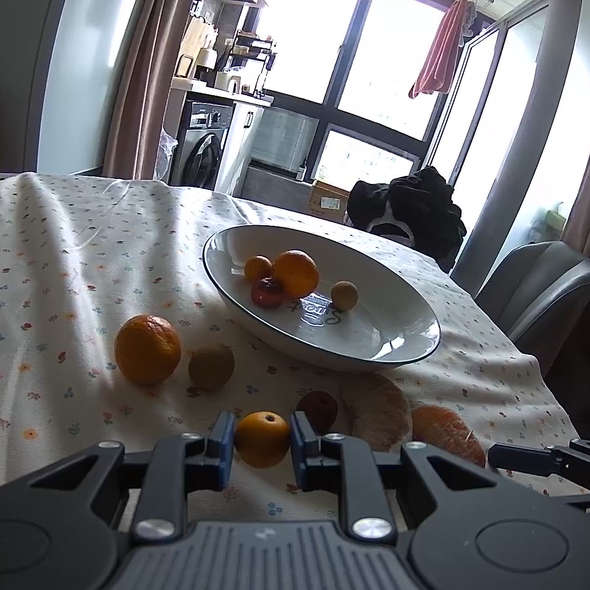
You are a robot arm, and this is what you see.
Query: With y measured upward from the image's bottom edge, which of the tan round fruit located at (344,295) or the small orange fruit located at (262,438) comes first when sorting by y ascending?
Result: the small orange fruit
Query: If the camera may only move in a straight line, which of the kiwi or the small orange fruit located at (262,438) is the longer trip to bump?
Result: the kiwi
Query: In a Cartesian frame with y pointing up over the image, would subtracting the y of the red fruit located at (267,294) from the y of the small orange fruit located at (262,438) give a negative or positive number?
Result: negative
